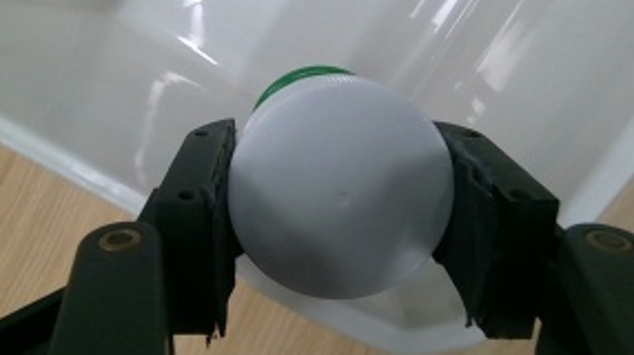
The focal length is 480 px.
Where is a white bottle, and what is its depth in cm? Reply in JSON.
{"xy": [340, 176], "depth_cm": 8.8}
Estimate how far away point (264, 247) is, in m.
0.09
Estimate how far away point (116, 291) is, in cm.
6.1
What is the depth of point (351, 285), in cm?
9.2
